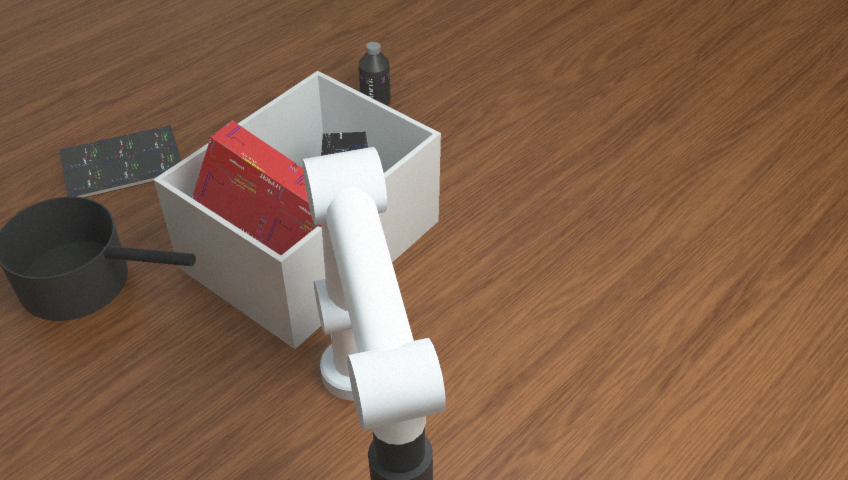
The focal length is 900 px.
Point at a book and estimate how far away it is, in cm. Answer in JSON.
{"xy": [119, 162], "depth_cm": 184.9}
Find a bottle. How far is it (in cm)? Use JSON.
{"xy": [375, 74], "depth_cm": 192.4}
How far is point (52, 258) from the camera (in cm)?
167.0
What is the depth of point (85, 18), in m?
2.244
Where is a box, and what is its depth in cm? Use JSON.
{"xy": [254, 188], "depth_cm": 144.1}
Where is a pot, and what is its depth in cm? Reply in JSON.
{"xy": [67, 248], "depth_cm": 168.8}
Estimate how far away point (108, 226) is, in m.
1.642
